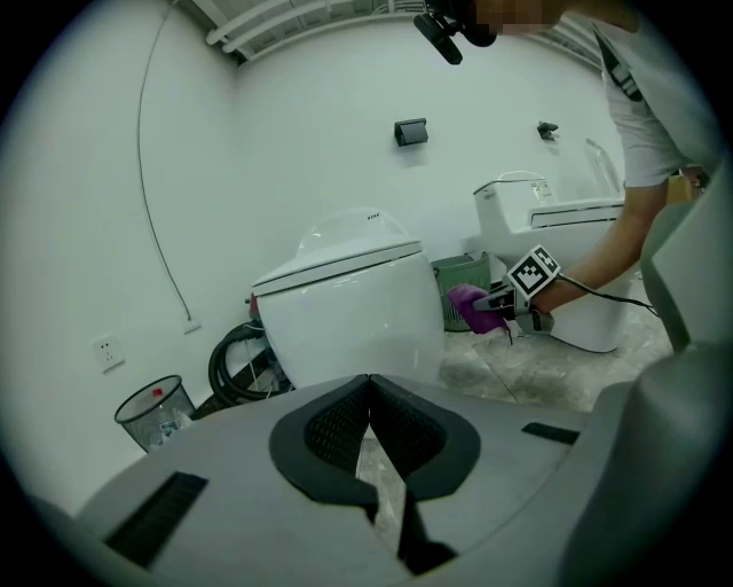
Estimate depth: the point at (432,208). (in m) Approximately 0.909 metres.
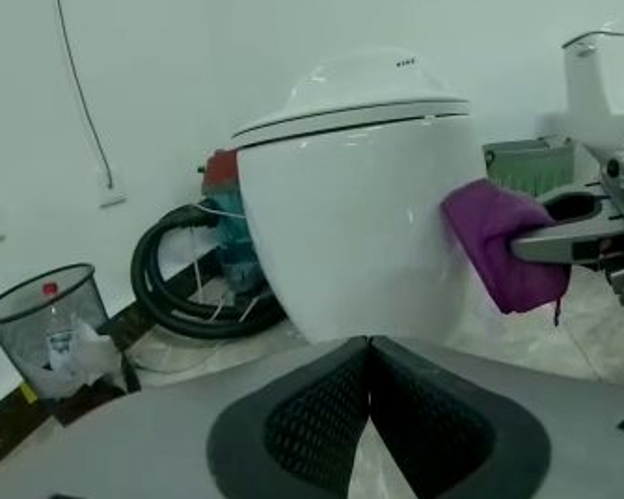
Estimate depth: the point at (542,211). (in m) Approximately 0.191 metres.
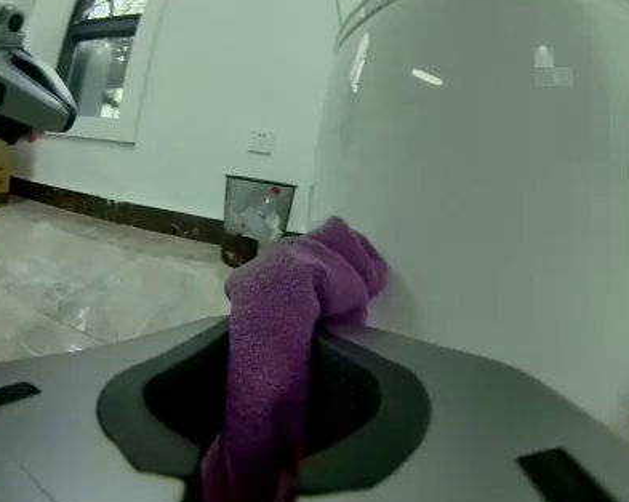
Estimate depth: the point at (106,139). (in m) Approximately 0.717 metres.
